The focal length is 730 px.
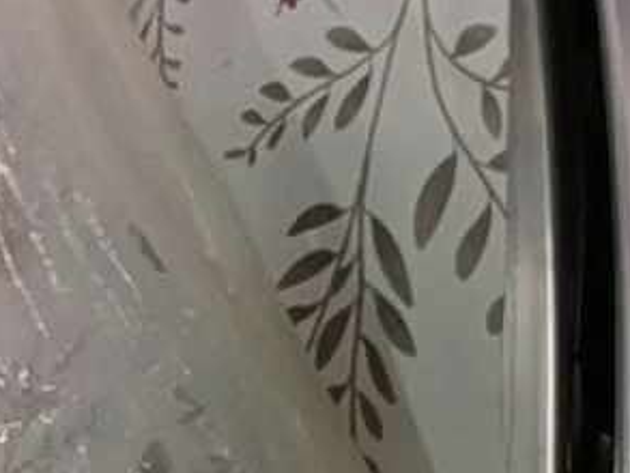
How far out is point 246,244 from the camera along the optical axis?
0.122 metres

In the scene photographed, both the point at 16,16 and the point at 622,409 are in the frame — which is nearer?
the point at 622,409

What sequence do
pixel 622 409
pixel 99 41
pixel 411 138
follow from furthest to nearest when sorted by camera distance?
1. pixel 99 41
2. pixel 411 138
3. pixel 622 409

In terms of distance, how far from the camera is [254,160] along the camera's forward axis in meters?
0.124

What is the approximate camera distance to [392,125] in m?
0.115

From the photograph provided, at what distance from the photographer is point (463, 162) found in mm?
110

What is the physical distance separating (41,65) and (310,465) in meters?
0.101

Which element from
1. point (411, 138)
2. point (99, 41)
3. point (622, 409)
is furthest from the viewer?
point (99, 41)

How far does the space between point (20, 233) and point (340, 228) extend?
0.070 meters

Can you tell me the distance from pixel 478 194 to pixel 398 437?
1.51 inches

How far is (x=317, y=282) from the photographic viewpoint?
4.55 inches

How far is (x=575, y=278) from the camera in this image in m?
0.101

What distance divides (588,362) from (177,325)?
0.222ft

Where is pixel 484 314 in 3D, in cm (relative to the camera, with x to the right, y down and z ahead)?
(2.5, 1.1, 10.5)

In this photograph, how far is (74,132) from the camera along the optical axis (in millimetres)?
141

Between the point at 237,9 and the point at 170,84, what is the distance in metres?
0.018

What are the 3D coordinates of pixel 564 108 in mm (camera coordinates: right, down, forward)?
(37, -20, 106)

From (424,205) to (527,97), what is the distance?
0.076 feet

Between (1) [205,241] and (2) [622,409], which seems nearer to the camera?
(2) [622,409]

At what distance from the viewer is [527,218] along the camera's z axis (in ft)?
0.344

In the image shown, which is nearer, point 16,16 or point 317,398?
point 317,398

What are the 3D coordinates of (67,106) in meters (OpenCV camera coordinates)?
(-0.050, -0.027, 0.143)

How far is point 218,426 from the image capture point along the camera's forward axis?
0.386 feet
